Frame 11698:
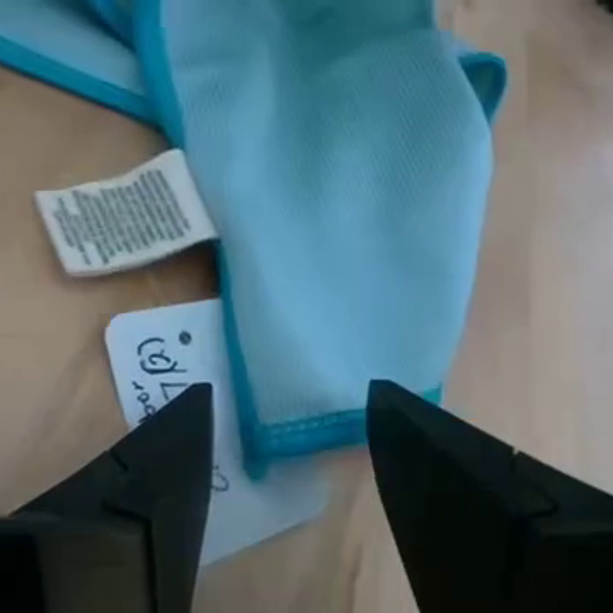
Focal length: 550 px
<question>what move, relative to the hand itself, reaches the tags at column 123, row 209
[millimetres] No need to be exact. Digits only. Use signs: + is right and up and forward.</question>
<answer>(-34, 34, 21)</answer>
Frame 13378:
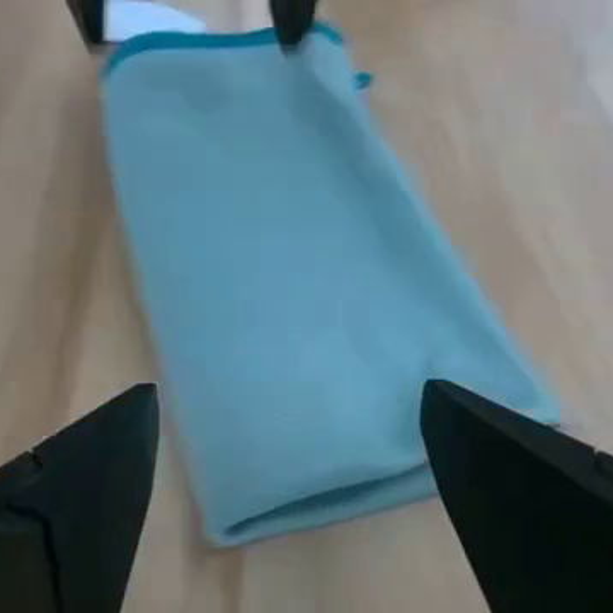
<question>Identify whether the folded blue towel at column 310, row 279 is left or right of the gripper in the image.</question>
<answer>right</answer>
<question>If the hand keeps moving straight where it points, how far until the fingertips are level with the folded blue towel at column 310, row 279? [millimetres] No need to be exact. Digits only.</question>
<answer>76</answer>
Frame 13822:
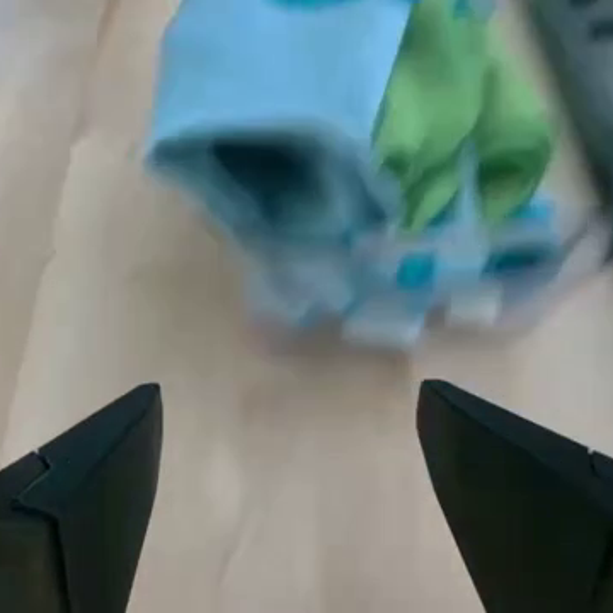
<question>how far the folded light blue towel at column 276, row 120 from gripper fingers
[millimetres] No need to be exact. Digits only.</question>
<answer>120</answer>
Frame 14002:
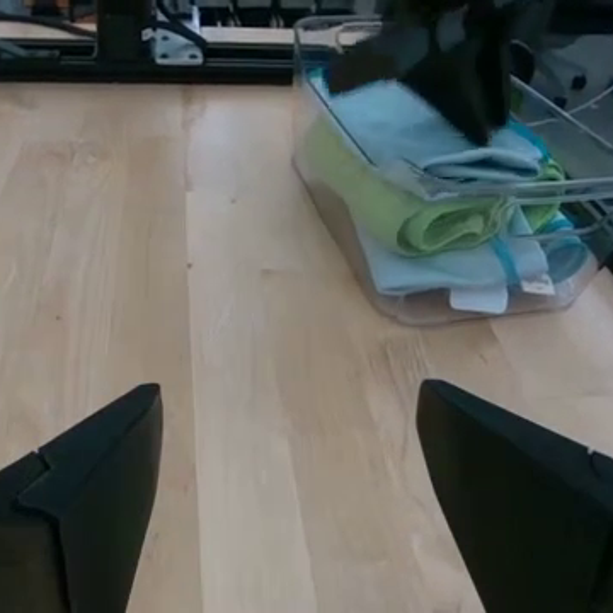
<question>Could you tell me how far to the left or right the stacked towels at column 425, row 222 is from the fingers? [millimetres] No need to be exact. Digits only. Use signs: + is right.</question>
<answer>103</answer>
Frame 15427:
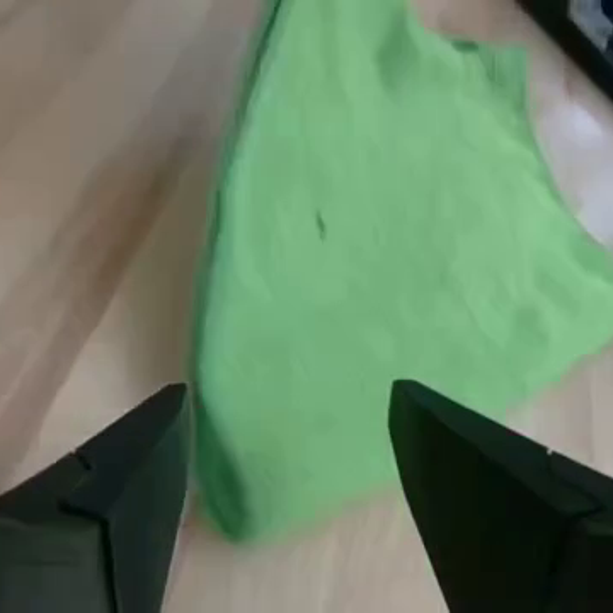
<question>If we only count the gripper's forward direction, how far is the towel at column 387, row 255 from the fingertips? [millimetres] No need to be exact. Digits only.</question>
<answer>119</answer>
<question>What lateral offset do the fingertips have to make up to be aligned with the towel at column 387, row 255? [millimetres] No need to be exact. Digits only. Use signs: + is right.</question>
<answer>50</answer>
